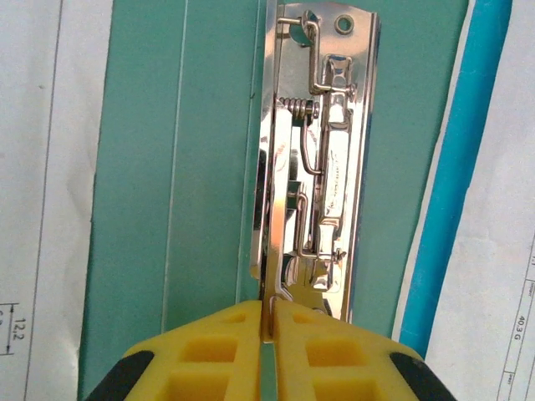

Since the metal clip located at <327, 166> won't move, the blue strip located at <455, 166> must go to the left in the image to meet it.
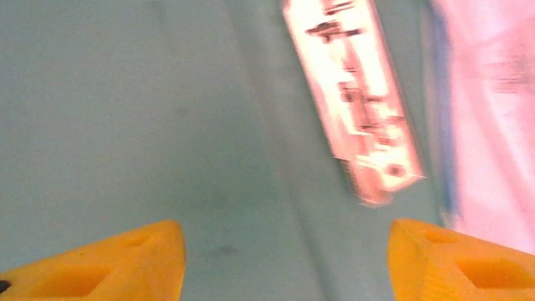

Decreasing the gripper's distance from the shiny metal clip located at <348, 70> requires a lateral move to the right.
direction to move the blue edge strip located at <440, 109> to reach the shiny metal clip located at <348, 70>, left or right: left
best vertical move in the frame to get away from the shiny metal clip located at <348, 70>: down
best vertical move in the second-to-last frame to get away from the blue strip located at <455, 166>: down
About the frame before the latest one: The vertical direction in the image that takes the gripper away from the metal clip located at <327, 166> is down.
